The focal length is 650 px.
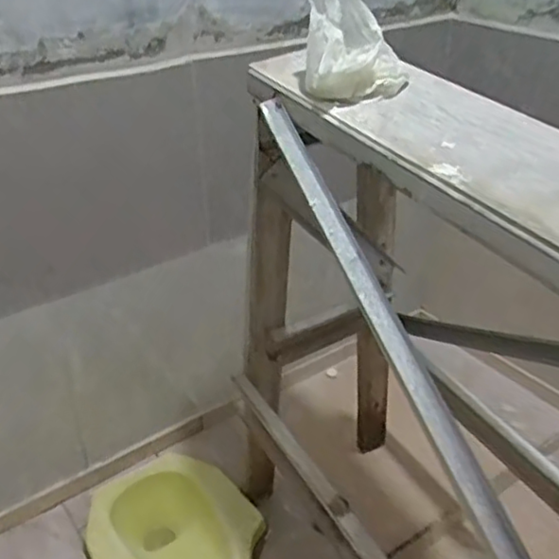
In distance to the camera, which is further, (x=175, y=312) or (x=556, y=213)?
(x=175, y=312)

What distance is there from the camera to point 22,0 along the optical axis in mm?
1183

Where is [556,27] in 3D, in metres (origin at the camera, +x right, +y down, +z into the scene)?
(0.694, -0.630, 1.585)

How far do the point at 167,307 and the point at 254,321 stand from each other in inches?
15.74

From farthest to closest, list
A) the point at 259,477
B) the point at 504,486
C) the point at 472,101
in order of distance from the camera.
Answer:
the point at 259,477
the point at 504,486
the point at 472,101

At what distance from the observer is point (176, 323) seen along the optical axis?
166.3 cm

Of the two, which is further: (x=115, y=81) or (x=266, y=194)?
(x=115, y=81)

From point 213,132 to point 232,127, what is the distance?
48mm

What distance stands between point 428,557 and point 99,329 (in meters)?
0.937

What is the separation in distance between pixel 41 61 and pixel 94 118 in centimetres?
18.3

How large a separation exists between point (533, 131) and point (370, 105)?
22.5 cm

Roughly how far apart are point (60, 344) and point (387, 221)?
2.635 ft

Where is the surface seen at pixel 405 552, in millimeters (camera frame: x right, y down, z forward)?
(294, 637, 1549)

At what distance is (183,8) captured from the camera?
1362mm

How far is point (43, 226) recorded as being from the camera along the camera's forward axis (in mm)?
1453

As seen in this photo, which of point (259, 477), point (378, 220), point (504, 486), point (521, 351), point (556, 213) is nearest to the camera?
point (556, 213)

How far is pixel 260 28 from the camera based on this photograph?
1.494 metres

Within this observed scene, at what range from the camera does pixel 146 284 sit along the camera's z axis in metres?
1.564

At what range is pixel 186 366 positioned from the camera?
1.741m

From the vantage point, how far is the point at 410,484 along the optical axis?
1.673 metres

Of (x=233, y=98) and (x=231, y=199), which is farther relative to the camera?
(x=231, y=199)

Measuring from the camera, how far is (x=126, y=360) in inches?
64.65

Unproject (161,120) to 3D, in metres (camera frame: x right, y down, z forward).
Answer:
(-0.271, -0.365, 1.488)
